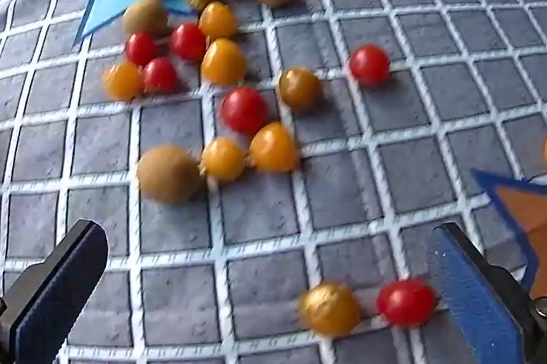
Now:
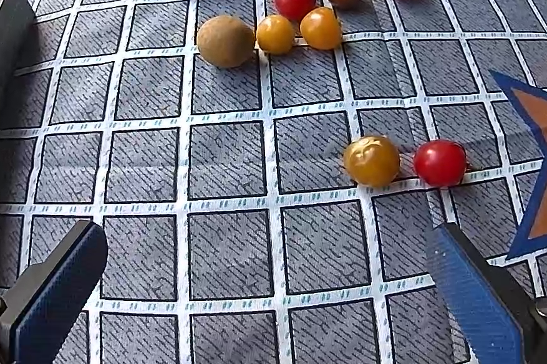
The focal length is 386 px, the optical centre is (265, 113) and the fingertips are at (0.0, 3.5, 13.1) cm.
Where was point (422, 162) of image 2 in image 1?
[387, 307]
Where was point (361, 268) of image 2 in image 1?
out of view
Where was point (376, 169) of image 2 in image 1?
[334, 324]
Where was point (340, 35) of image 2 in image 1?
[297, 152]
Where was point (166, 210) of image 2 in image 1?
[125, 356]
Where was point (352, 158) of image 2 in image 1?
[308, 312]
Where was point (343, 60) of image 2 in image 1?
[301, 182]
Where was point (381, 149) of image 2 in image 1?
[339, 303]
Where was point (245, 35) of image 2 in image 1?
[187, 170]
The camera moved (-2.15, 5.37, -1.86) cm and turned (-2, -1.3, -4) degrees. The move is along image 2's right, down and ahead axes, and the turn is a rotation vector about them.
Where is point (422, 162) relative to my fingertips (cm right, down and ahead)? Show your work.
In image 1: (387, 307)
Lens distortion: too large to triangulate
Depth by eye ≈ 15.2 cm
Right of the camera ≈ 6.6 cm
Down from the camera ≈ 2.1 cm
Offset = (right, down, depth) − fingertips = (6.6, 2.1, 15.2) − (0.0, 3.5, 13.1) = (6.6, -1.4, 2.1) cm
If I closed now, would that point be between the fingertips? no
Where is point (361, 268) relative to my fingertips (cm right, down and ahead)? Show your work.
In image 1: out of view, so can't triangulate
Depth by eye ≈ 14.3 cm
Right of the camera ≈ 3.9 cm
Down from the camera ≈ 6.2 cm
Offset = (right, down, depth) − fingertips = (3.9, 6.2, 14.3) − (0.0, 3.5, 13.1) = (3.9, 2.7, 1.2) cm
If I closed now, would that point be between the fingertips? no
